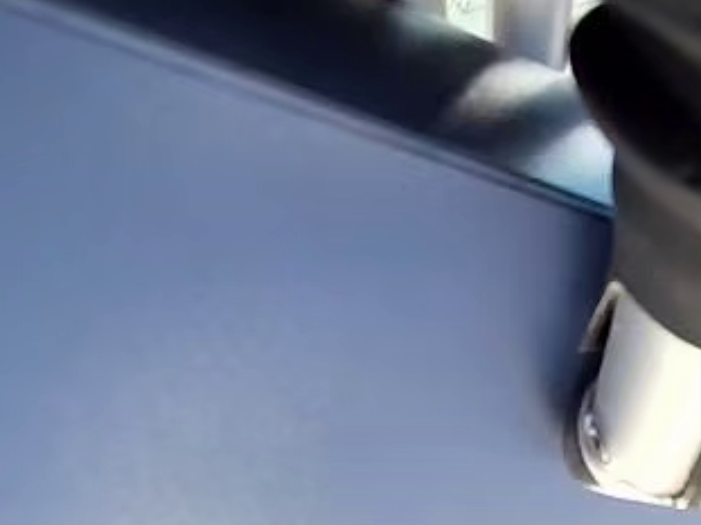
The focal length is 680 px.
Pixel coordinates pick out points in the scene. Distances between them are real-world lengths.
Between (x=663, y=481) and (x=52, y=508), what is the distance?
0.273 ft

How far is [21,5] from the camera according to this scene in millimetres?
70

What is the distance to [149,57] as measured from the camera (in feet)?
0.24

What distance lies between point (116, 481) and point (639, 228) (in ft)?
0.25

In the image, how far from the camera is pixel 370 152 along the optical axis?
78 mm

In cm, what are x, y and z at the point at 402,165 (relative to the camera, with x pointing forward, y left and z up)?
(7.9, -0.6, 1.1)

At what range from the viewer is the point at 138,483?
102mm

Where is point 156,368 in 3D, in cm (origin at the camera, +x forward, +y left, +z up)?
(9.2, 2.3, -1.3)

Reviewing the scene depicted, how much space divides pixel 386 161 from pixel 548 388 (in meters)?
0.05

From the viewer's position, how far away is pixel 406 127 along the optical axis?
7.8 centimetres

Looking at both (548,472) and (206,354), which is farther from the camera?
(548,472)

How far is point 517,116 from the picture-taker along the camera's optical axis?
0.09 metres

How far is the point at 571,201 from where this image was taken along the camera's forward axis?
83 mm

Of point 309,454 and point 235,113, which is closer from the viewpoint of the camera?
point 235,113

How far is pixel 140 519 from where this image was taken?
0.347 ft

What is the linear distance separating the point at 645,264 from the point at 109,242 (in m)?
0.06

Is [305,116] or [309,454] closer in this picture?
[305,116]

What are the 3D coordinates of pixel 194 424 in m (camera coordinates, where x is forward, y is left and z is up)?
(0.097, 0.020, -0.021)

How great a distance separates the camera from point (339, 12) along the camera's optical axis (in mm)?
94

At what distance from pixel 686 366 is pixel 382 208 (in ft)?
0.14

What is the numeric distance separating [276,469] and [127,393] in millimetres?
23
